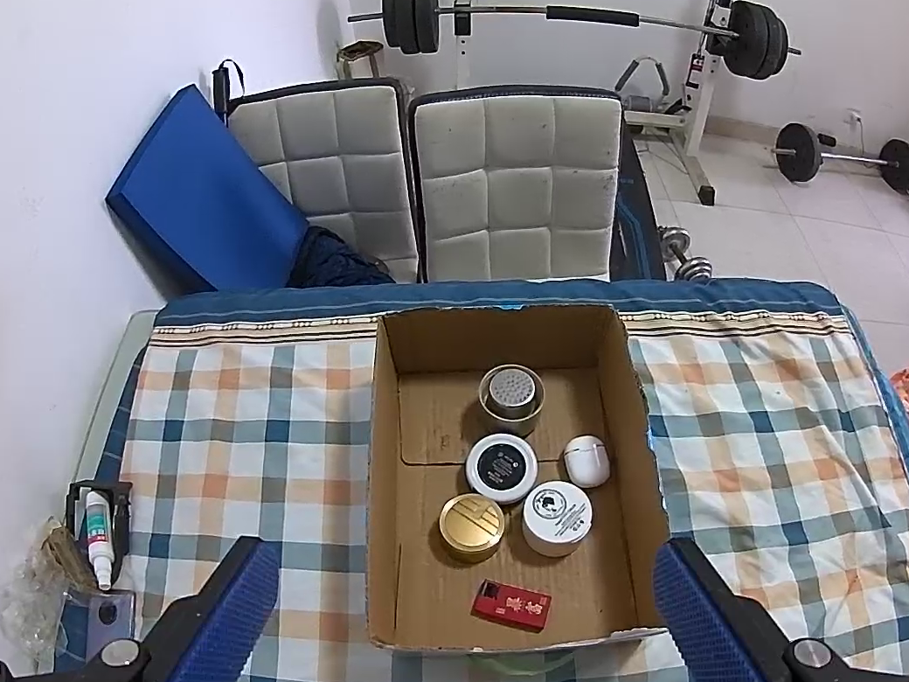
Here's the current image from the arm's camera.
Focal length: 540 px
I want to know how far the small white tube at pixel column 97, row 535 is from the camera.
Approximately 0.520 metres.
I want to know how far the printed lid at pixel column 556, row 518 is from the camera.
Approximately 0.508 metres.
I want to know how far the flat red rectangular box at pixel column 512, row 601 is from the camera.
Approximately 0.492 metres.
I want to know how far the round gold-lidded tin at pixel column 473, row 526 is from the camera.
Approximately 0.517 metres.
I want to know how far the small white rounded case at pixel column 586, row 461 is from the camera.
Approximately 0.559 metres.
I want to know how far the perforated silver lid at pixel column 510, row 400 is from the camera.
Approximately 0.560 metres.
